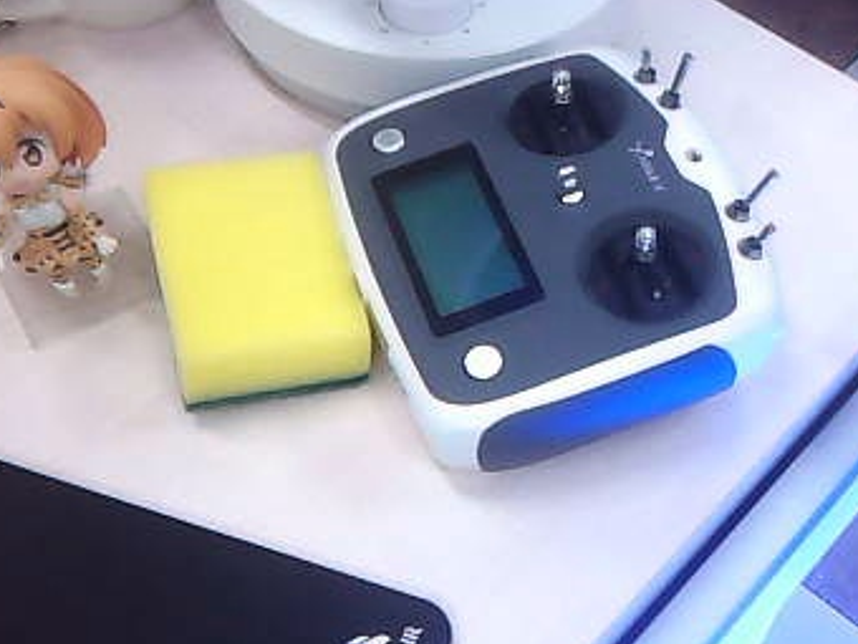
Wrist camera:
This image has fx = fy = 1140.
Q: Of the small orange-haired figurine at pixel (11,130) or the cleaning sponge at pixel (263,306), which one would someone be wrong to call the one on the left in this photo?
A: the cleaning sponge
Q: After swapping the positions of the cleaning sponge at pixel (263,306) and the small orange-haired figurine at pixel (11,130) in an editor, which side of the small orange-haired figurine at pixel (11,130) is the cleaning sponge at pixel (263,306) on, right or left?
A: left
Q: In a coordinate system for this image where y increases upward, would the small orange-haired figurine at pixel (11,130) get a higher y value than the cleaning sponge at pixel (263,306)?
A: yes
